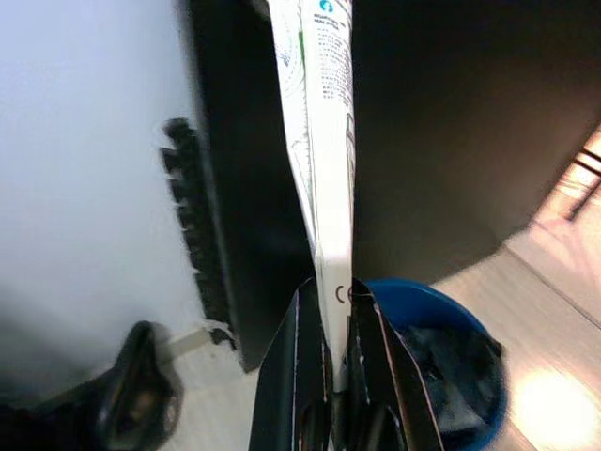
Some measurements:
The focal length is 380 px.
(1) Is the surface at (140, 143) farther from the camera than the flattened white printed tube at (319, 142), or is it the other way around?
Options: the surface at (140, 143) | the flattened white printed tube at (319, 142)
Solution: the surface at (140, 143)
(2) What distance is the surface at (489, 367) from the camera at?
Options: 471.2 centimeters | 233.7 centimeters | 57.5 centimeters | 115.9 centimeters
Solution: 57.5 centimeters
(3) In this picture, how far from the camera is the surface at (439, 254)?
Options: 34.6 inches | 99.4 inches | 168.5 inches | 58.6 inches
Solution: 34.6 inches
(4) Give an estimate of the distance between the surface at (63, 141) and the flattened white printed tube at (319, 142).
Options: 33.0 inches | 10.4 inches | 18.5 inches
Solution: 18.5 inches
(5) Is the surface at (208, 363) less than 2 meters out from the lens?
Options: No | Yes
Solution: Yes
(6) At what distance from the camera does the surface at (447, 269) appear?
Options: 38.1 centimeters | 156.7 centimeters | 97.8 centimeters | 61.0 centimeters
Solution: 97.8 centimeters
